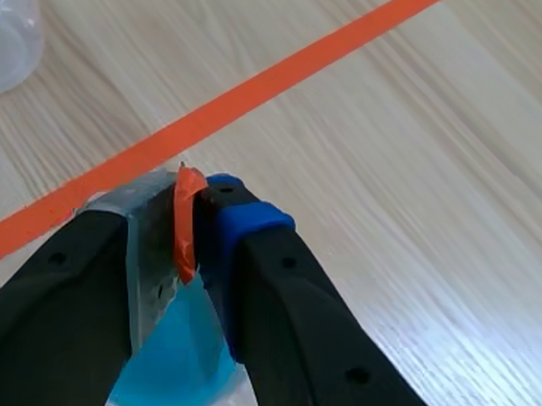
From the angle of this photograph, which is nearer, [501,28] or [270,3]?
[270,3]

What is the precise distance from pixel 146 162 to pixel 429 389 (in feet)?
0.687

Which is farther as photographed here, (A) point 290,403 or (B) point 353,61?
(B) point 353,61

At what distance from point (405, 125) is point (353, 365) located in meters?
0.336

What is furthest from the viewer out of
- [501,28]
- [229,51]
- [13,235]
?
[501,28]

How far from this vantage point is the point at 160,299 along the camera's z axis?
0.122 m

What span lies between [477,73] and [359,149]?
11.6 cm

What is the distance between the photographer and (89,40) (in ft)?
1.205

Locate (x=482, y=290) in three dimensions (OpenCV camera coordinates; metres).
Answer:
(0.129, 0.053, 0.354)

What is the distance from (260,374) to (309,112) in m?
0.297

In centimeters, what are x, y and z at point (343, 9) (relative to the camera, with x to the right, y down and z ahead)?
(5.2, -14.2, 41.4)

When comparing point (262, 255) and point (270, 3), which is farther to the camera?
point (270, 3)

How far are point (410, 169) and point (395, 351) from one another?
11.7cm

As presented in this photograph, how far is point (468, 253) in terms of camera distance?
0.361 meters

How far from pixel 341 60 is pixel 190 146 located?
0.126 metres

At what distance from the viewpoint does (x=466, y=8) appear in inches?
17.14

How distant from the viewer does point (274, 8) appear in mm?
404

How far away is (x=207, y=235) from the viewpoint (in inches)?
4.44

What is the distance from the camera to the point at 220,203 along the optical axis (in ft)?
0.355

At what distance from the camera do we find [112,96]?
13.99 inches

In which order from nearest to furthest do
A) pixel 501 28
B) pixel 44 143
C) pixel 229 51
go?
pixel 44 143, pixel 229 51, pixel 501 28

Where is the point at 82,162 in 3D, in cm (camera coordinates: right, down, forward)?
(-11.3, -2.5, 33.6)

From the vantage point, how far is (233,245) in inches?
3.90
